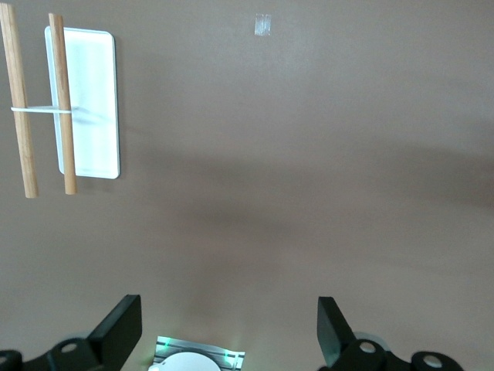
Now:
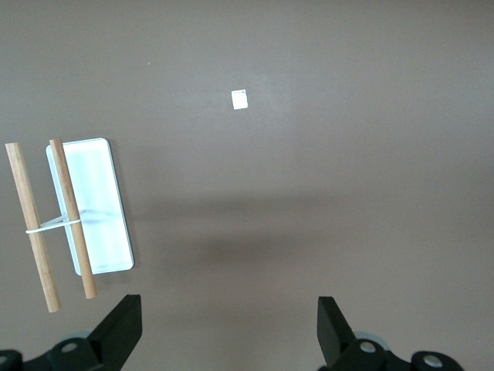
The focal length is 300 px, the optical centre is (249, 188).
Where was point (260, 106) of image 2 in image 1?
[283, 37]
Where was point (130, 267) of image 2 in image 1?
[114, 177]
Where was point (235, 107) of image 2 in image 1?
[256, 33]
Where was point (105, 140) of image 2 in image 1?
[110, 35]
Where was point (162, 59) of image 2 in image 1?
out of view
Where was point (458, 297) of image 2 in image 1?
[424, 277]
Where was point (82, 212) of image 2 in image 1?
[74, 108]
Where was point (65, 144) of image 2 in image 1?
[66, 29]
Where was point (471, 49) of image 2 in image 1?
out of view
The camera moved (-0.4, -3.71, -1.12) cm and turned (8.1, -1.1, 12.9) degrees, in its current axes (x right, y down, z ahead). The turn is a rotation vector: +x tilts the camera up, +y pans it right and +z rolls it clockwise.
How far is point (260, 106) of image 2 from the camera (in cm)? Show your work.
Match in image 1: (283, 37)
Lens distortion: small
Corrected for the turn = (283, 37) rotated by (-8.1, 1.1, -12.9) degrees = (259, 82)
Shift in y = 82 − 106 = -24 px
Pixels from centre = 82 − 188 = -106 px
Depth = (focal length × move down − pixels from centre × move ahead) / shift = (300 × (-3.71) − (-106) × (-1.12)) / (-24) = (-1113 − 118.72) / (-24) = -1231.72 / (-24) = 51.3 cm
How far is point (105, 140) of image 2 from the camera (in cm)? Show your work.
Match in image 1: (110, 35)
Lens distortion: small
Corrected for the turn = (110, 35) rotated by (-8.1, 1.1, -12.9) degrees = (100, 117)
Shift in y = 117 − 140 = -23 px
Pixels from centre = 117 − 188 = -71 px
Depth = (focal length × move down − pixels from centre × move ahead) / shift = (300 × (-3.71) − (-71) × (-1.12)) / (-23) = (-1113 − 79.52) / (-23) = -1192.52 / (-23) = 51.8 cm
